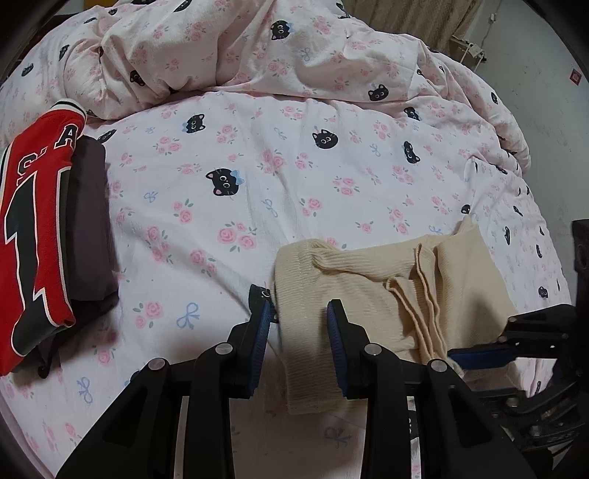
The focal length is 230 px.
Query: delta depth the point at <202, 191> vs the point at <211, 282> (millimetres)?
Result: 37 mm
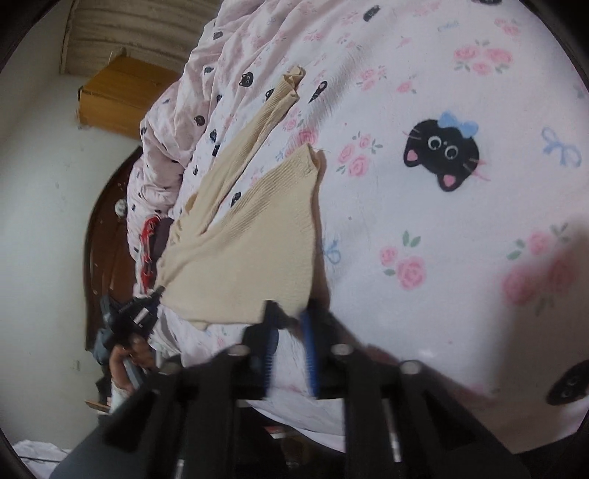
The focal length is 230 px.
Query: delta depth the point at <195, 296> vs the point at <444, 86> (millimetres)?
Result: 186 mm
